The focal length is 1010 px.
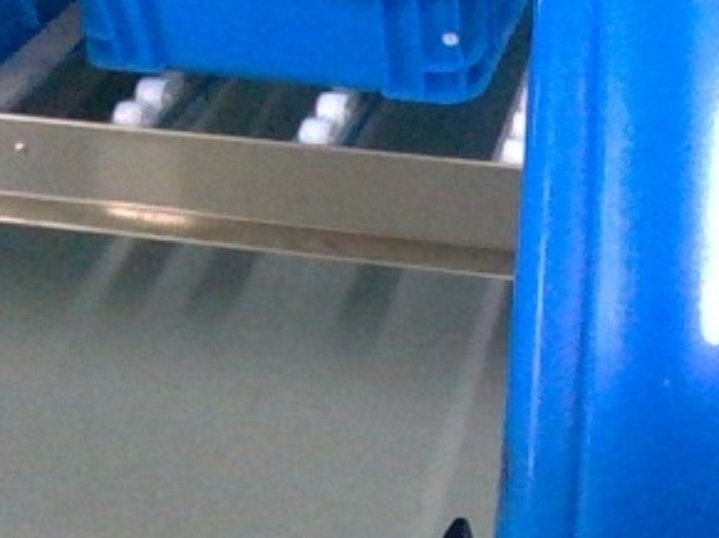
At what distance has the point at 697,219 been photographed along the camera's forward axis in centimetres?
6.6

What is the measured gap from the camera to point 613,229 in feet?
0.220

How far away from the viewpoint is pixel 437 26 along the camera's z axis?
69.4cm

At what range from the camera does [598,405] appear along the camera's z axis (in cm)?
6.5

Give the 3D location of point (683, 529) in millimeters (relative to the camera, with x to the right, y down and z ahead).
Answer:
(21, 17, 62)

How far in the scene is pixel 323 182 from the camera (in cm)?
68.0

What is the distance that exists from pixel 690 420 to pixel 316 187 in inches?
24.64

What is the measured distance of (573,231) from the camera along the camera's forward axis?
69mm

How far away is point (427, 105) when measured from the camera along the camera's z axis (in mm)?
755

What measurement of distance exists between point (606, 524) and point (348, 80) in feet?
2.287

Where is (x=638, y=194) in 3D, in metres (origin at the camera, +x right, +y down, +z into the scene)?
(0.019, -0.005, 0.067)

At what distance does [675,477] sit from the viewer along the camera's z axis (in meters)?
0.062

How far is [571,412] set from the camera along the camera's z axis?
0.066m

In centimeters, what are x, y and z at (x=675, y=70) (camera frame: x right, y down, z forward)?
(2.2, -1.4, 6.8)
